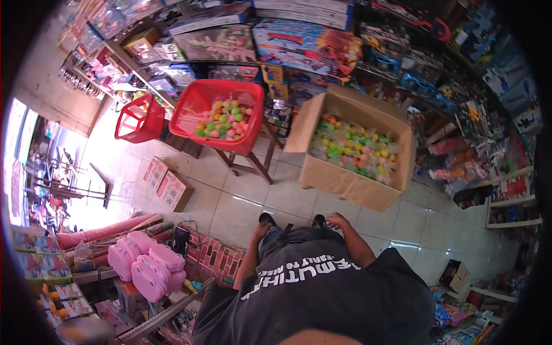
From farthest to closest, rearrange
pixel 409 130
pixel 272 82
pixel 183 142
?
pixel 183 142
pixel 272 82
pixel 409 130

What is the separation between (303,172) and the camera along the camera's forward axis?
657mm

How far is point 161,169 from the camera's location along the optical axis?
56.26 inches

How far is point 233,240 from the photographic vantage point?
1394 millimetres

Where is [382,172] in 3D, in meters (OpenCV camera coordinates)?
(0.438, -0.002, 0.642)

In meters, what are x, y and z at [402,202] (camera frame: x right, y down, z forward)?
(1.163, 0.267, 1.317)

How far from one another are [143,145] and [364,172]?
7.571ft

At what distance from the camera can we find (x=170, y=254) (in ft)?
2.83

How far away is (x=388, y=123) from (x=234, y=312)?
827 mm

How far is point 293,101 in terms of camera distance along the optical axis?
136.8 centimetres

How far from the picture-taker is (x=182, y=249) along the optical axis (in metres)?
1.32

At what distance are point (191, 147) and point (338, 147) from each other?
4.099 feet

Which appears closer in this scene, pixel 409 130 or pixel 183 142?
pixel 409 130

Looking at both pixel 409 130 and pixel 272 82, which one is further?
pixel 272 82

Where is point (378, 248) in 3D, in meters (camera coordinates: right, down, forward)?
(0.887, 0.662, 1.269)

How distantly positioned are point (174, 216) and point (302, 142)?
1574 mm

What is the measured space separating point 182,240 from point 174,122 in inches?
44.18

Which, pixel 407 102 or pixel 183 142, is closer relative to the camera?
pixel 407 102

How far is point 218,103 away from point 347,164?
0.66 metres

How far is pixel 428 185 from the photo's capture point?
1.28m

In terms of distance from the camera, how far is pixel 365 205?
0.64m

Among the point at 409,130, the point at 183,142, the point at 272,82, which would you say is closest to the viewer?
the point at 409,130

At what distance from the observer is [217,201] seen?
150.9 cm
